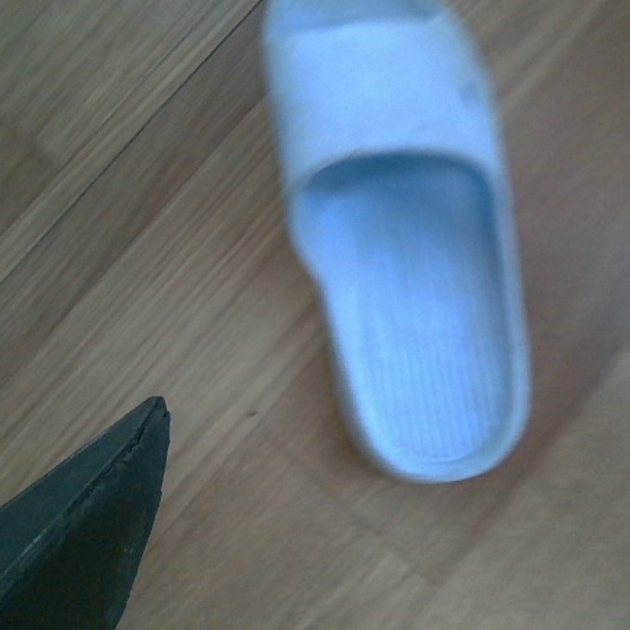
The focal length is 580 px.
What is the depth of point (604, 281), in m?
0.265
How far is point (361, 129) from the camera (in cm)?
23.4
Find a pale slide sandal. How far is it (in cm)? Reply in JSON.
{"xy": [396, 180], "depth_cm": 25.5}
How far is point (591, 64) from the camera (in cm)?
28.3
